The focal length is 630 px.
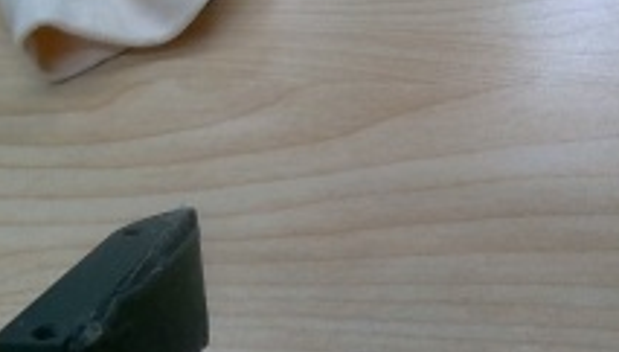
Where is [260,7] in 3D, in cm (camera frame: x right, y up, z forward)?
(-1.6, 5.6, 22.0)

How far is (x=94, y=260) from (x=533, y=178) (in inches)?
4.00

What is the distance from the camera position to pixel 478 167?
0.497 ft

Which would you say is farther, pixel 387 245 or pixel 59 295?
pixel 387 245

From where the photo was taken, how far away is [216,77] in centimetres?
19.9

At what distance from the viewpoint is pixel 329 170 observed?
16.2cm

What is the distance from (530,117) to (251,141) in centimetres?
7.5

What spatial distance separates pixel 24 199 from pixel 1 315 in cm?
3.7

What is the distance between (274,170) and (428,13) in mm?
75

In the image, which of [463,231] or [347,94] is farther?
[347,94]

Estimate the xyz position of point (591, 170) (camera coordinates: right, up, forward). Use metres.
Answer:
(0.067, 0.002, 0.142)

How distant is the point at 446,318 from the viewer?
0.13 m

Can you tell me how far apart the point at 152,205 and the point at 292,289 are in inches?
1.91

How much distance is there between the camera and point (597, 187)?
0.14 metres

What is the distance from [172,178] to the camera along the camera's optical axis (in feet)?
0.57

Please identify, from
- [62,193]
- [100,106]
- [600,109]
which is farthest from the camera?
[100,106]

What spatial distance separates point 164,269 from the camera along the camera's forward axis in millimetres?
84

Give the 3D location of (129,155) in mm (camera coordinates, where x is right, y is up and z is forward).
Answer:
(-49, 5, 184)

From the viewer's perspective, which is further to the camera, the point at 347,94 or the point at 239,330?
the point at 347,94

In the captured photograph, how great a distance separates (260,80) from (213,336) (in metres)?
0.09

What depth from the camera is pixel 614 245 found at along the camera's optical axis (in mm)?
128

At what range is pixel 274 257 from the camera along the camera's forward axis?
148 millimetres

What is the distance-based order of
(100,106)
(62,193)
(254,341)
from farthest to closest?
(100,106), (62,193), (254,341)
